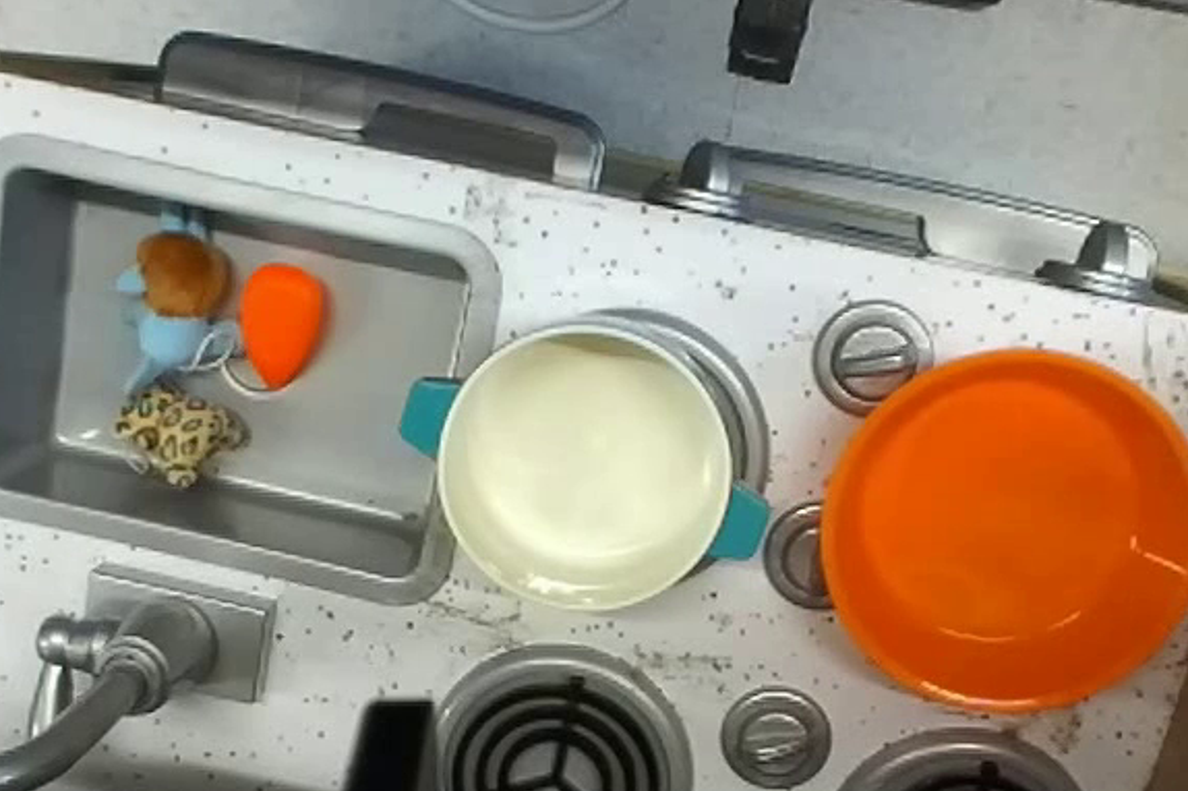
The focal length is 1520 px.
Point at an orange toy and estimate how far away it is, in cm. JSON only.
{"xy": [282, 297], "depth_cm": 74.1}
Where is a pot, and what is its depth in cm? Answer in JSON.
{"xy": [595, 497], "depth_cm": 68.5}
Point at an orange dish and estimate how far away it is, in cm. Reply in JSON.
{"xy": [1019, 493], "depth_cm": 66.6}
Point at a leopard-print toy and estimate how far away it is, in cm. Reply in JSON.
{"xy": [181, 431], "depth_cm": 77.0}
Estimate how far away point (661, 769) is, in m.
0.731
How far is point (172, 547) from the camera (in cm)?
75.3
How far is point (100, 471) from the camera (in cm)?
78.4
